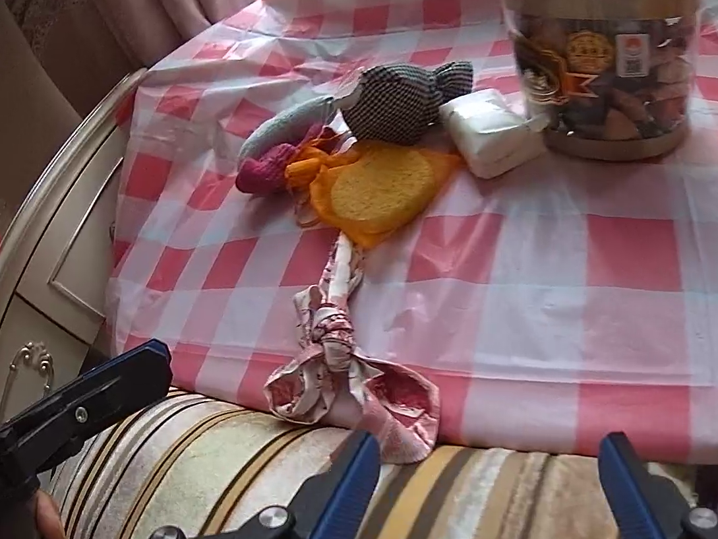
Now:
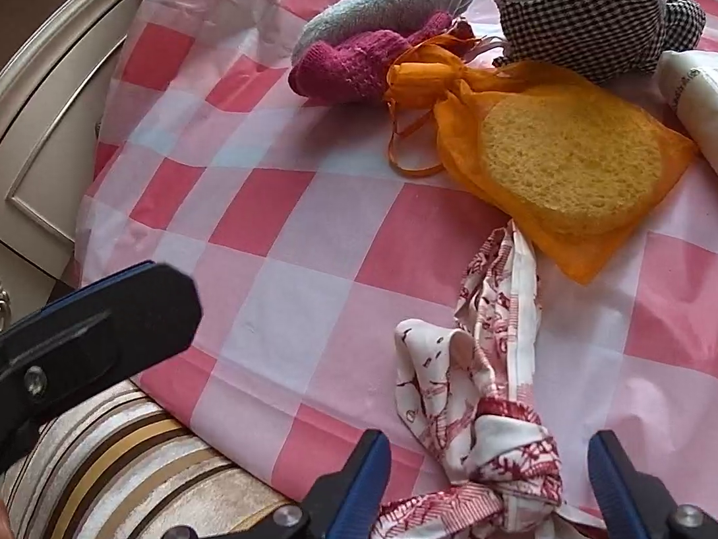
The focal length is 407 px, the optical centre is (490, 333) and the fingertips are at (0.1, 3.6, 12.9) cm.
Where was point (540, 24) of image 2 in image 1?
[359, 119]
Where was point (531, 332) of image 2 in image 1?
[343, 276]
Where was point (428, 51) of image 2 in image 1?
[306, 152]
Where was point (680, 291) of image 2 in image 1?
[440, 241]
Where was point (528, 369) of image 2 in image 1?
[339, 291]
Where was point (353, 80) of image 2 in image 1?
[270, 178]
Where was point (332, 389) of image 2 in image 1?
[267, 340]
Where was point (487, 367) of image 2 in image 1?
[322, 294]
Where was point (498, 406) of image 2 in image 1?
[322, 305]
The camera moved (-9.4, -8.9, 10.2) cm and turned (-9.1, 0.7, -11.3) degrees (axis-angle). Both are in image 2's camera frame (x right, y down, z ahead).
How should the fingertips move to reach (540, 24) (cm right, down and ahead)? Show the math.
In image 1: (359, 119)
Lens distortion: too large to triangulate
Depth: about 15.1 cm
Right of the camera: about 2.4 cm
Down from the camera: about -14.6 cm
Offset = (right, down, depth) - fingertips = (2.4, -14.6, 15.1) - (0.1, 3.6, 12.9) = (2.3, -18.2, 2.2) cm
Between the fingers? no
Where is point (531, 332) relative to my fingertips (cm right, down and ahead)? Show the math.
In image 1: (343, 276)
Lens distortion: too large to triangulate
Depth: about 12.6 cm
Right of the camera = (x - centre x) * depth / focal length = (531 - 490) * 12.6 / 407 = 1.3 cm
Down from the camera = (y - centre y) * depth / focal length = (332 - 333) * 12.6 / 407 = 0.0 cm
Offset = (right, down, depth) - fingertips = (1.3, 0.0, 12.6) - (0.1, 3.6, 12.9) = (1.2, -3.6, -0.3) cm
Between the fingers? no
